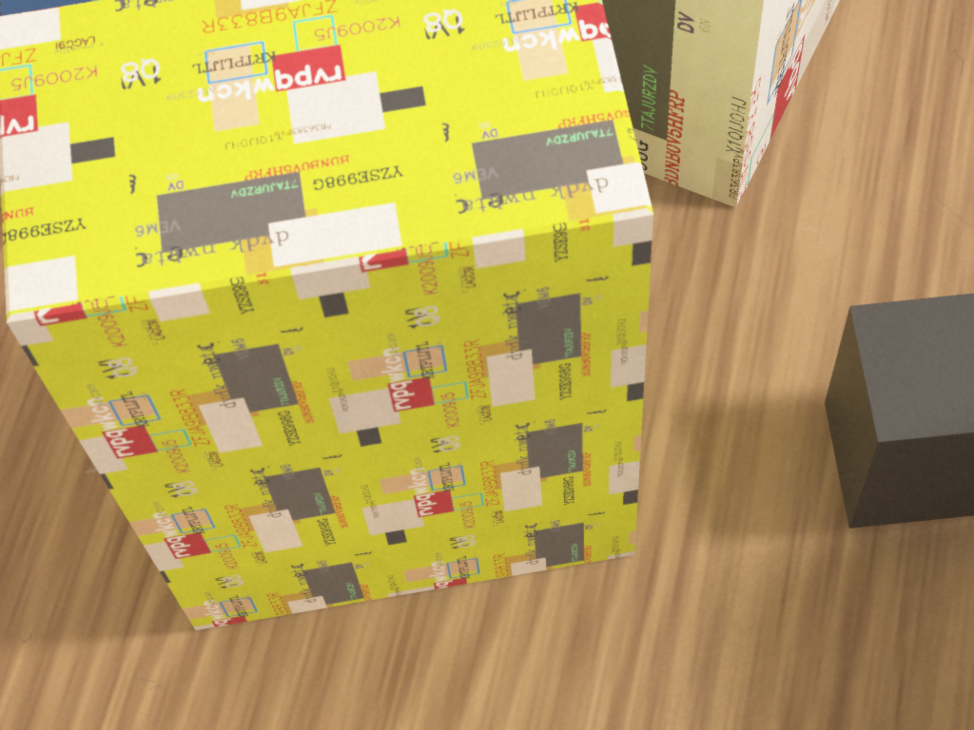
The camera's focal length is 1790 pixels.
Camera-to-box at pixel (x=334, y=285) range, in centimetres?
=> 28.0
Camera-to-point (x=608, y=6) range, in centimetres?
=> 40.1
Camera-to-point (x=444, y=542) range, in centimetres?
=> 38.2
Camera-to-point (x=196, y=89) range, in centimetres?
=> 29.1
Camera-to-point (x=906, y=405) range, in centimetres?
=> 36.9
Camera-to-point (x=216, y=573) range, in centimetres?
=> 37.7
I want to know how far point (x=521, y=573) is from the camera. Give it in centimetres.
=> 40.6
